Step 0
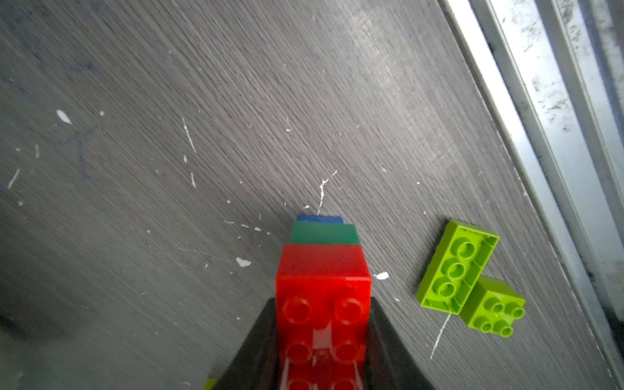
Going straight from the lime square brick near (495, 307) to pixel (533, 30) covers 168 millimetres.
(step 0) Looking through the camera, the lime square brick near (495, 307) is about 155 millimetres away.
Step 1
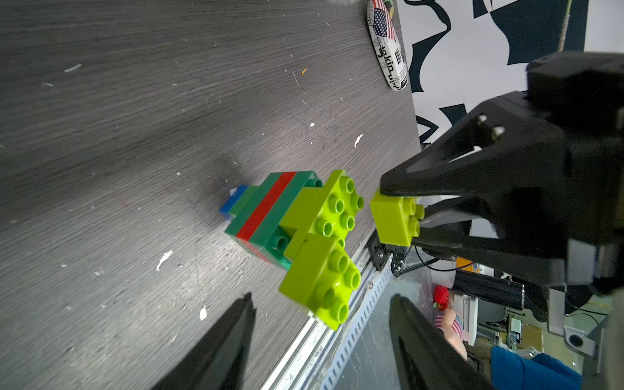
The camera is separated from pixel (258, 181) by 236 millimetres.
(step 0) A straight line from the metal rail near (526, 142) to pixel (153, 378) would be 342 millimetres long.
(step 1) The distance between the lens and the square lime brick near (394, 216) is 128 millimetres.
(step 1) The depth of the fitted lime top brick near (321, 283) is 98 millimetres.
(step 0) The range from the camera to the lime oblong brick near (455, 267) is 161 millimetres.
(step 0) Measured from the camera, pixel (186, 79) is 128 millimetres away.
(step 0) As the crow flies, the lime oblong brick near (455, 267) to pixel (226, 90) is 194 millimetres.
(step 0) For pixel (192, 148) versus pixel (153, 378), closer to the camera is pixel (192, 148).
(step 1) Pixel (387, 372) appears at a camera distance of 457 millimetres.
